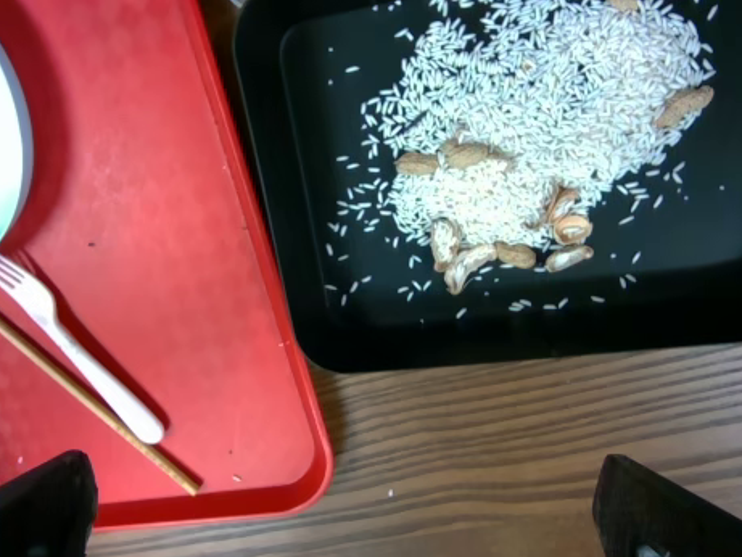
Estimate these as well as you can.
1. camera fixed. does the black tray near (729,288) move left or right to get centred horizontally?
left
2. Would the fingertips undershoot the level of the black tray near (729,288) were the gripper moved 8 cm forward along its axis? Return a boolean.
true
